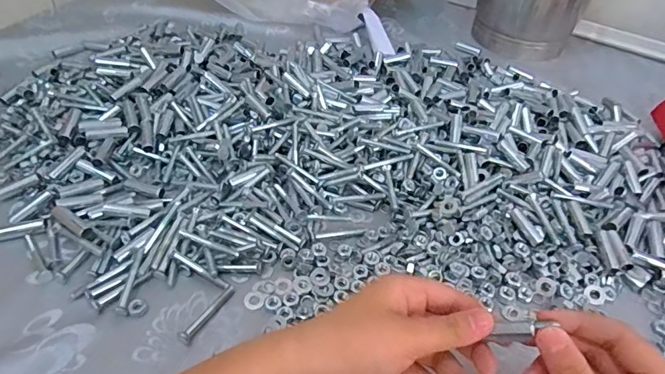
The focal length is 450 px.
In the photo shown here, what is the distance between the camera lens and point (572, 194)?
1.490 ft

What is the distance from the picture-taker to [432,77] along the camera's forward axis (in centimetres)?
57.6

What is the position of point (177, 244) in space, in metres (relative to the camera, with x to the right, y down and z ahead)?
(-0.131, 0.049, 0.384)

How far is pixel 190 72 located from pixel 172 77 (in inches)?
1.10

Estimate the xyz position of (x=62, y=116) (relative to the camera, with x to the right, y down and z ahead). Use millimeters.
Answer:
(-286, -74, 479)

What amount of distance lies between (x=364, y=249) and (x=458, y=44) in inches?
17.85

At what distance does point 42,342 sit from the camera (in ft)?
1.067

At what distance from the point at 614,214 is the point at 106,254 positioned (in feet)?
1.534

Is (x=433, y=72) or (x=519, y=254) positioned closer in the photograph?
(x=519, y=254)

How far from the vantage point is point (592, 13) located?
788 millimetres

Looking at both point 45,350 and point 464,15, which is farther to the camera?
point 464,15

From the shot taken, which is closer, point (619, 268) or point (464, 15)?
point (619, 268)

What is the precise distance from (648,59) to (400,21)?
1.310 ft

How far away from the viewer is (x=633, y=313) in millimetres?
379

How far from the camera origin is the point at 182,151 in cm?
46.6

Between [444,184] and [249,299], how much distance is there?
0.705 feet

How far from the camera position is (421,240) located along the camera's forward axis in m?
0.410

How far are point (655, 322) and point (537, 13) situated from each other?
47.5 cm

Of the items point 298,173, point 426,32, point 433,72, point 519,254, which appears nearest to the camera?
point 519,254

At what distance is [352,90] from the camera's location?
55.4 cm

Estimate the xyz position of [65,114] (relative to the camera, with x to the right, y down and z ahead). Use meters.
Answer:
(-0.284, -0.077, 0.480)

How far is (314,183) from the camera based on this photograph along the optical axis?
1.499 ft

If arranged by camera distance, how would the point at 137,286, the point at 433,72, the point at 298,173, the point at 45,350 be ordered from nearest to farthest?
the point at 45,350, the point at 137,286, the point at 298,173, the point at 433,72
